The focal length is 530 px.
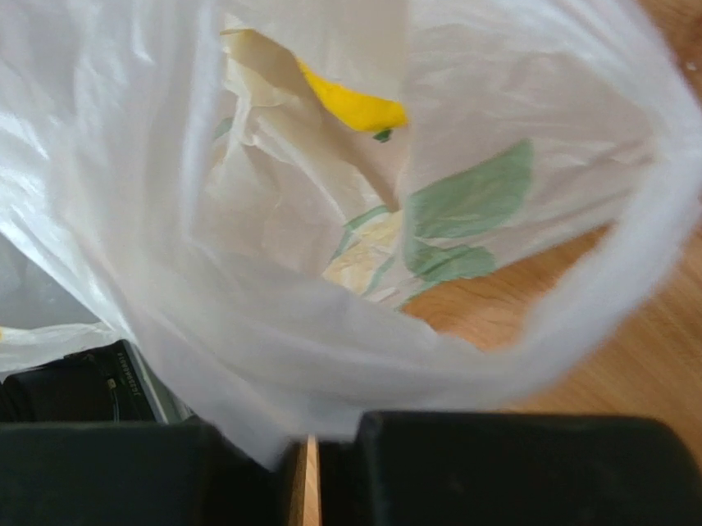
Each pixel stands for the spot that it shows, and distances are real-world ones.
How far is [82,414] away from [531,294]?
0.277m

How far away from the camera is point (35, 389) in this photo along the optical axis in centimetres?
30.4

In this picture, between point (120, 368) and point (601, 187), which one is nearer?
point (601, 187)

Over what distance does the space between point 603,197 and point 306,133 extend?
0.110 metres

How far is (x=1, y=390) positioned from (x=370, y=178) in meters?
0.247

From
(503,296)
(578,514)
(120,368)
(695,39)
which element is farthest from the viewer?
(120,368)

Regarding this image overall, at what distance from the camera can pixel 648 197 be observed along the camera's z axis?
0.168m

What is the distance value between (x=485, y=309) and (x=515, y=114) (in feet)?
0.228

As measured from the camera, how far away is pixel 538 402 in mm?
191

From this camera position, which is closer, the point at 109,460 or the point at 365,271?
the point at 109,460

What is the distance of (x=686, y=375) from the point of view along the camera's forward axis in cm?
16.3

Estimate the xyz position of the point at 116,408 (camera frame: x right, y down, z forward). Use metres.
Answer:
(-0.154, 0.095, 0.333)

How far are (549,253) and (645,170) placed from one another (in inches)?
1.48

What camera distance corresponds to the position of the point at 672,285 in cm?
16.4

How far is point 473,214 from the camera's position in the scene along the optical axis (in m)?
0.186

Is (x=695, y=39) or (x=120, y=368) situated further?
(x=120, y=368)

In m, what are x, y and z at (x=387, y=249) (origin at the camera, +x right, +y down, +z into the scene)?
(0.014, -0.005, 0.210)

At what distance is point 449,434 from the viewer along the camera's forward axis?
0.033 m

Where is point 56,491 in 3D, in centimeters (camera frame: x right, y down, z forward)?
(-1.7, 1.4, 3.0)

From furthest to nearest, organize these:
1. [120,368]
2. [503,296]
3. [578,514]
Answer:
1. [120,368]
2. [503,296]
3. [578,514]

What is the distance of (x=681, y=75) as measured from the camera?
0.159 meters

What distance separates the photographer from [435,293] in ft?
0.697
